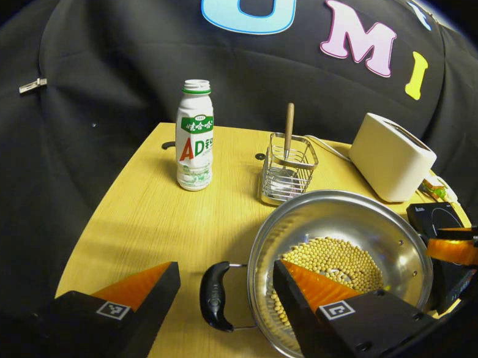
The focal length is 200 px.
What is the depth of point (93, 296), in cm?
7.1
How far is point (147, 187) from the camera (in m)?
0.323
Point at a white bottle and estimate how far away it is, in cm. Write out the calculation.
Location: (194, 135)
Opposite edges: (176, 134), (213, 135)
Apparent size = sqrt((213 - 176)^2 + (135 - 134)^2) = 37 px
Physical size ≈ 5.3 cm
Distance = focal length * physical size / apparent size = 200 * 5.3 / 37 = 28.6 cm
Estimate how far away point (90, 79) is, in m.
0.407
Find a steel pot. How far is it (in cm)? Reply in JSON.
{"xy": [324, 215], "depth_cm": 26.4}
